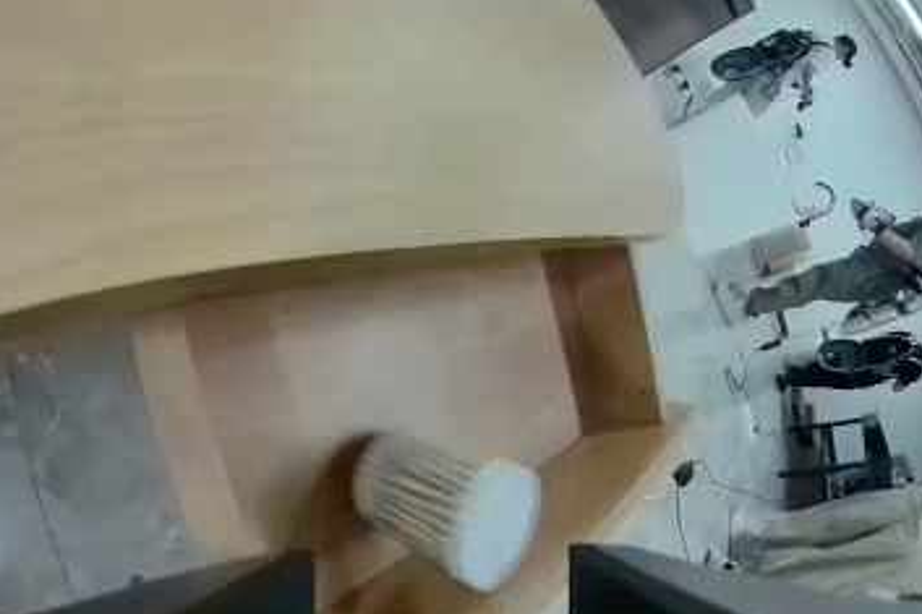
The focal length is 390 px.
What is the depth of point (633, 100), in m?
0.306
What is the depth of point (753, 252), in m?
3.758
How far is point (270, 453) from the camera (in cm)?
17.1
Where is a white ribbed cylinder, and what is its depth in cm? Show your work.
Location: (468, 518)
Edges: (422, 554), (462, 460)
Apparent span = sqrt((462 - 422)^2 + (554 - 460)^2) = 102 px
True span ≈ 4.1 cm
Distance from the camera = focal length * true span / apparent span = 390 * 4.1 / 102 = 15.7 cm
